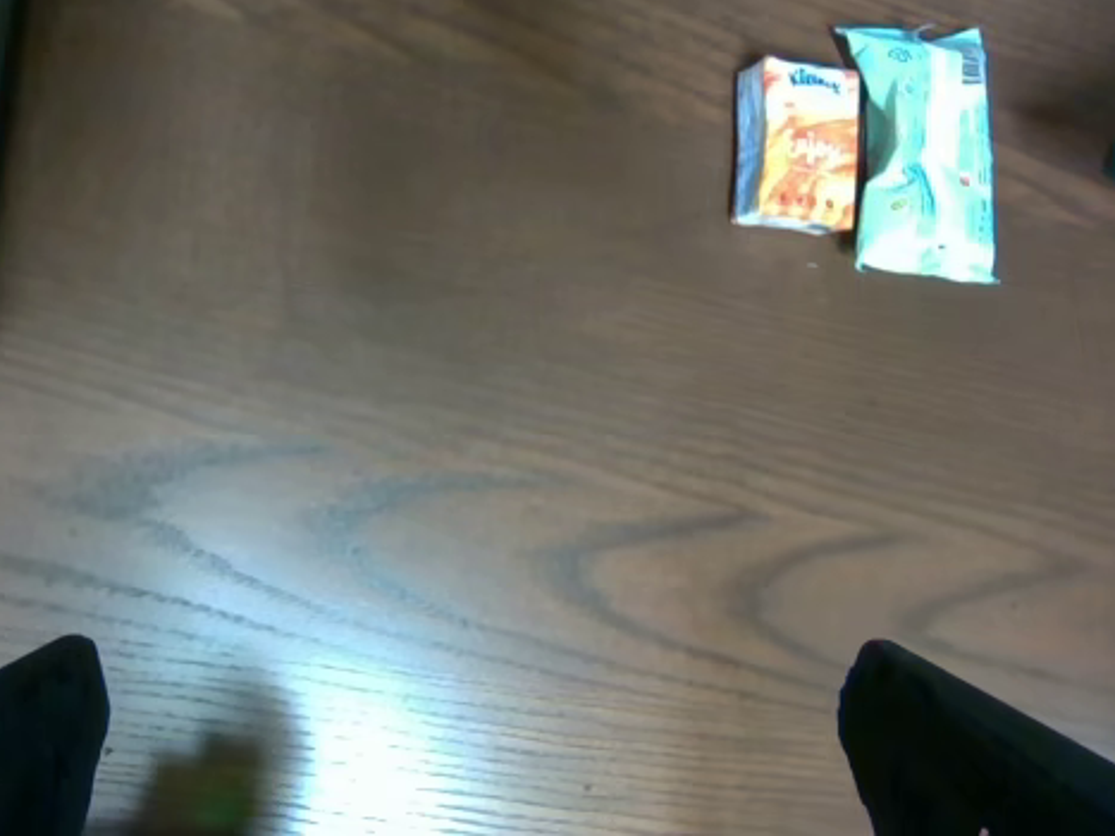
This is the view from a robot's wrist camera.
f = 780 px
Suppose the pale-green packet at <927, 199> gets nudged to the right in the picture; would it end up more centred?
no

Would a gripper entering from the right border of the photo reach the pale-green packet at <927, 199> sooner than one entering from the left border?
yes

